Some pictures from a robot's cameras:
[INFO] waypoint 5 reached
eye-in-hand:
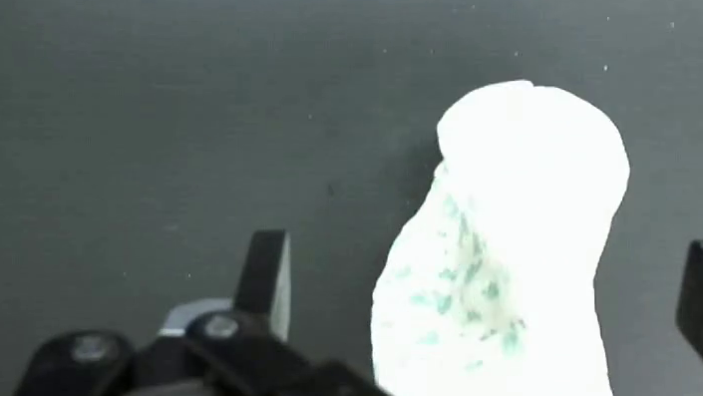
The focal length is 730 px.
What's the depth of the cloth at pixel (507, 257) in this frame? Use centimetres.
30.6 cm.
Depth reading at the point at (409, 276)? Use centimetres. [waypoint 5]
37.6 cm.
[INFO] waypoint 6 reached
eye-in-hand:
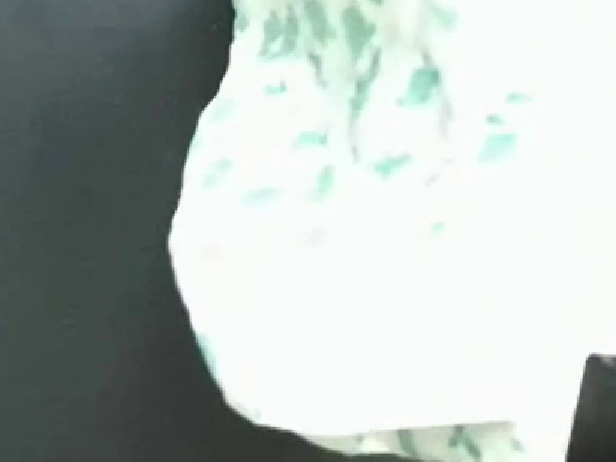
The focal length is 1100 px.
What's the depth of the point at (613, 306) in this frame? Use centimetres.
21.3 cm.
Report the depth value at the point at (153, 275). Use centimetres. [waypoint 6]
40.6 cm.
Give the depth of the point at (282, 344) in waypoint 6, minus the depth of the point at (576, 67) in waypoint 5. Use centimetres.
-24.3 cm.
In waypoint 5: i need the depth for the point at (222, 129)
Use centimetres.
48.9 cm.
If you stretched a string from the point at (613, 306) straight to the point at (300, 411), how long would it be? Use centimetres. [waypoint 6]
5.9 cm.
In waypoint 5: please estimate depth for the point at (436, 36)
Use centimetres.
45.8 cm.
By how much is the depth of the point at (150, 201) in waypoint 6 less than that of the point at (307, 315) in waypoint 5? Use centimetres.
13.4 cm.
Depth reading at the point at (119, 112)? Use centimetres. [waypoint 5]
49.0 cm.
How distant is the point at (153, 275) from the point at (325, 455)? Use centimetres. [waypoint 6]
10.0 cm.
